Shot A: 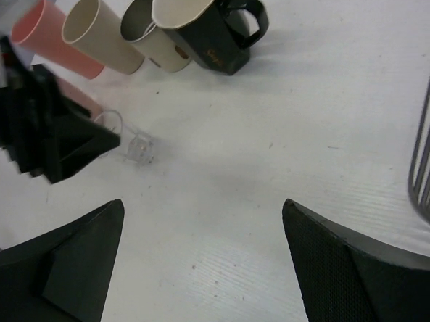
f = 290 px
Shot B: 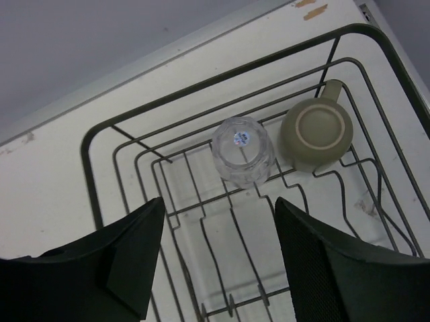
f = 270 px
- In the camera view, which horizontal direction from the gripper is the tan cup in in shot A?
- left
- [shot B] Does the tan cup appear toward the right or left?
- right
